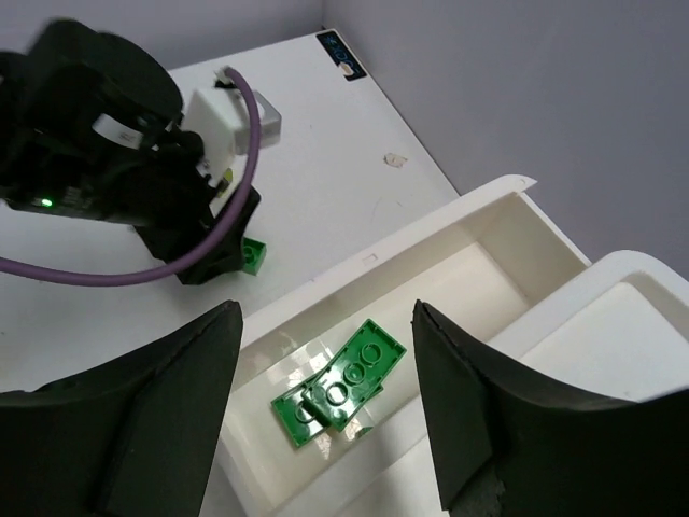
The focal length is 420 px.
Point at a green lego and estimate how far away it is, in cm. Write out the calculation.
Position in the image: (346, 385)
Endpoints: (316, 417), (388, 335)
Size in the image = √((388 - 316)² + (417 - 335)²) = 109 px
Physical size ≈ 6.7 cm
Distance = focal length × physical size / size in the image = 420 × 6.7 / 109 = 25.8 cm
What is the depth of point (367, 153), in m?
0.568
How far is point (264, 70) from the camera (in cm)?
61.1
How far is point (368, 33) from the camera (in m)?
0.598
